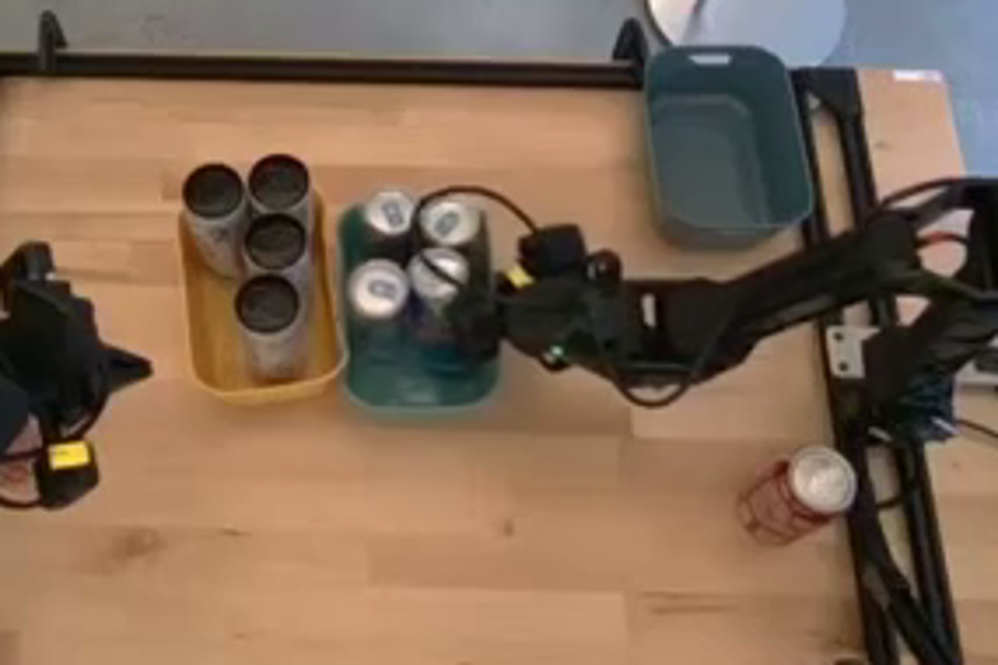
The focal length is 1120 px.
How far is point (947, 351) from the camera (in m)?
0.830
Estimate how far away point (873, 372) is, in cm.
93.5
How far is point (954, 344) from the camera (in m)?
0.816
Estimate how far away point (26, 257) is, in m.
0.771
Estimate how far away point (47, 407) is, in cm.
75.0
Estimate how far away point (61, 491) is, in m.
0.719
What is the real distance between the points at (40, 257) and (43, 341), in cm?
8.8
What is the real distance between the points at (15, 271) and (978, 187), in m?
0.642
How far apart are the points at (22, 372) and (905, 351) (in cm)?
67.8
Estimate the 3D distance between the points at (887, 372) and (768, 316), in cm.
18.4
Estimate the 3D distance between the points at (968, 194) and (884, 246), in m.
0.069
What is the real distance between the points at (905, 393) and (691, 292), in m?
0.205
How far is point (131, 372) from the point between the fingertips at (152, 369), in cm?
2.7
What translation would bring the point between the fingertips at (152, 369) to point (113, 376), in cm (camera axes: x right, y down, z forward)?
-2.0, 0.1, -3.9
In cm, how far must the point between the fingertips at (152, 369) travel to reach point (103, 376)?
5.4
